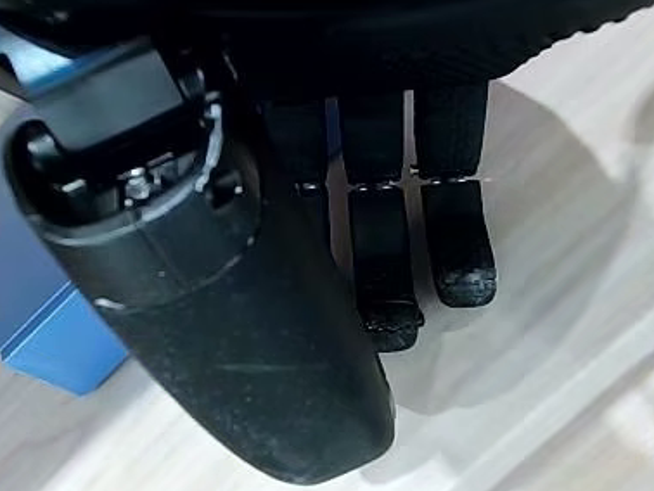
The z-distance from the camera to pixel column 570, row 339 is 12.6 cm.
Pixel column 400, row 120 sits deeper in the scene than pixel column 40, row 2, by 8.5 cm.
Pixel column 577, row 360 has a depth from the camera of 12.3 cm.
Looking at pixel column 578, row 12 and pixel column 63, row 431, what sits nearer the lens is pixel column 578, row 12.
Pixel column 12, row 484 is at a depth of 20.1 cm.
The estimated distance from pixel column 12, row 484 to pixel column 578, row 12 is 23.9 cm.
The direct distance between pixel column 40, row 2 and pixel column 577, row 360 works out to 12.3 cm.
